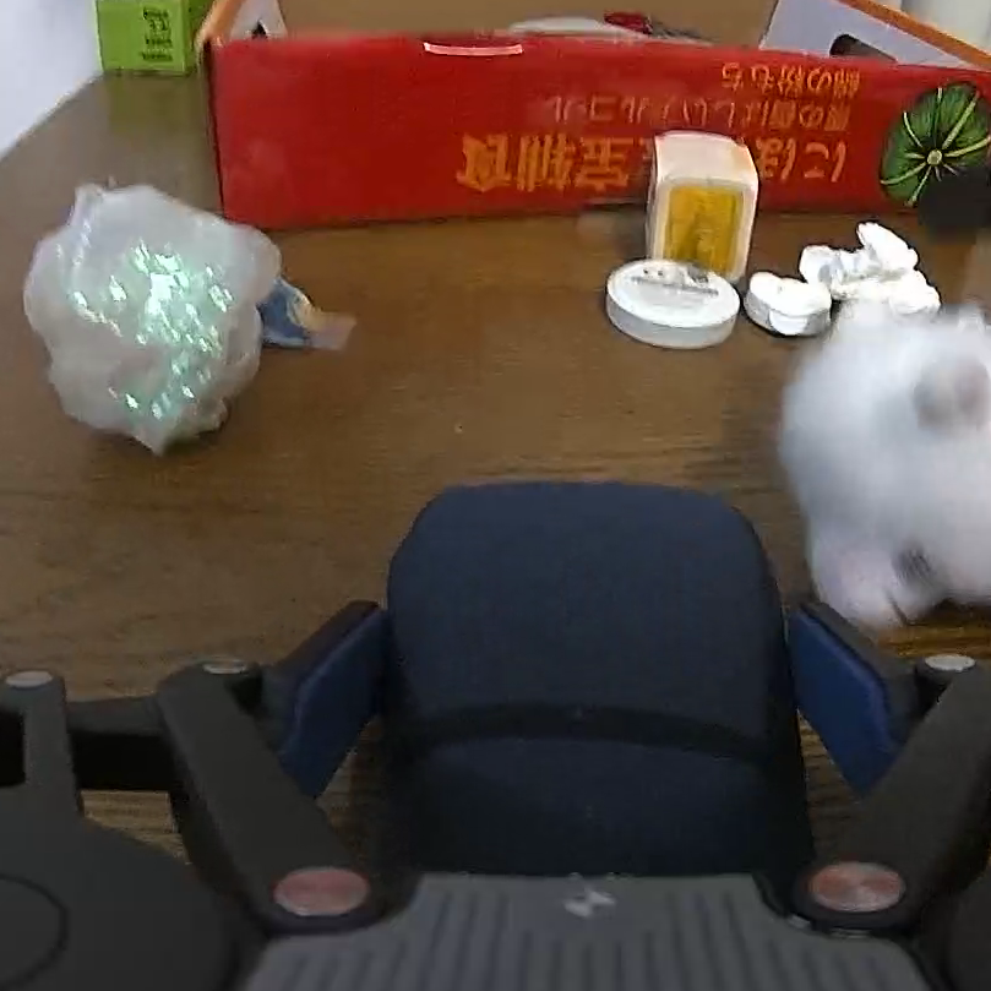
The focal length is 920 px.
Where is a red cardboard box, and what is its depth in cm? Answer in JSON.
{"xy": [605, 131], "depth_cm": 32.0}
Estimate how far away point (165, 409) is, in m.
0.192
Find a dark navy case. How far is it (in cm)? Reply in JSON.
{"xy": [593, 658], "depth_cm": 12.7}
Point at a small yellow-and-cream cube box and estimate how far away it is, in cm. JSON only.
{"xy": [700, 199], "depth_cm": 28.8}
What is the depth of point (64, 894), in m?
0.051
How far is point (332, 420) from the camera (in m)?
0.229
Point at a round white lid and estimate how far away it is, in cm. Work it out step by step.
Pixel: (673, 305)
Edges: (605, 294), (738, 316)
Size in the image = √((738 − 605)² + (316 − 294)²) = 135 px
True size ≈ 4.1 cm
Depth = focal length × true size ÷ size in the image = 920 × 4.1 ÷ 135 = 27.9 cm
